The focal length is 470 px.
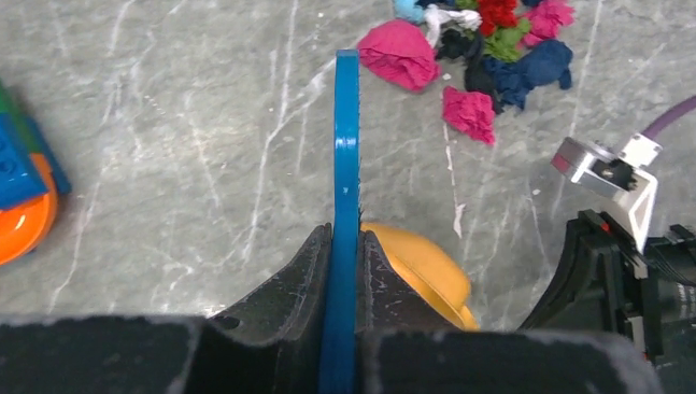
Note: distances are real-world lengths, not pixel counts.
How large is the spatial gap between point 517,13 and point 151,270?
1.335 ft

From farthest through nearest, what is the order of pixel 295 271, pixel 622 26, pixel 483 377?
pixel 622 26 > pixel 295 271 > pixel 483 377

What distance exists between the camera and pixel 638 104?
461mm

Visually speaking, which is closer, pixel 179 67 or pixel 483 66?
pixel 179 67

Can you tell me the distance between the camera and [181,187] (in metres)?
0.40

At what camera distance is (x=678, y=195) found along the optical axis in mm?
473

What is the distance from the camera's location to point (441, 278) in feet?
1.02

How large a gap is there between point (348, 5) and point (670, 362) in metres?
0.49

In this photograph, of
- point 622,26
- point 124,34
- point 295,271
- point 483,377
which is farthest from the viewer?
point 622,26

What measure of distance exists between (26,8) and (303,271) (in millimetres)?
400

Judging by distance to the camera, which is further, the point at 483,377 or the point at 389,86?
the point at 389,86

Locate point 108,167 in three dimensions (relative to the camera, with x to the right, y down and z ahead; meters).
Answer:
(-0.196, -0.025, 0.387)

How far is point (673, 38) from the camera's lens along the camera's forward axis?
46.5 cm

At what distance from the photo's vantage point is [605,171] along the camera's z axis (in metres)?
0.28

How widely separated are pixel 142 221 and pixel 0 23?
189 millimetres

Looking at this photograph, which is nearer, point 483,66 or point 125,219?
point 125,219

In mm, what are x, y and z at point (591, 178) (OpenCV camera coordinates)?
(155, -12, 288)

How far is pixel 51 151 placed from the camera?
0.38 meters

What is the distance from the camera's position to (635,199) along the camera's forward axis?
28.4 cm

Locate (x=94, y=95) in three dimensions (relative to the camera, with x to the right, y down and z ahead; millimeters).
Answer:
(-206, -83, 382)

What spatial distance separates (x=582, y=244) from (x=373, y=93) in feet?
0.71

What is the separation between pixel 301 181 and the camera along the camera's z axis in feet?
1.35

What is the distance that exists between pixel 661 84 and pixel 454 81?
0.756 ft
